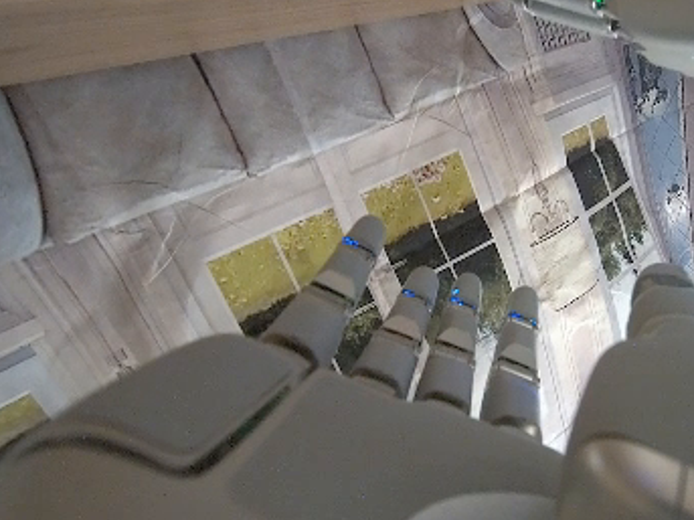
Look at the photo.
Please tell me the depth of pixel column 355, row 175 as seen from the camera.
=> 59.7 centimeters.
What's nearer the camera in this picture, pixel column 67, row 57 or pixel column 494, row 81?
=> Pixel column 67, row 57.
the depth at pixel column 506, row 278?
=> 62.2 centimeters.
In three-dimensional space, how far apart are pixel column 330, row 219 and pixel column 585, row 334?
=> 44.4 centimeters.
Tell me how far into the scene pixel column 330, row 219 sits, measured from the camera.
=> 59.1 centimeters.
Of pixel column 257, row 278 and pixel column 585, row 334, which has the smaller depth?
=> Pixel column 257, row 278.
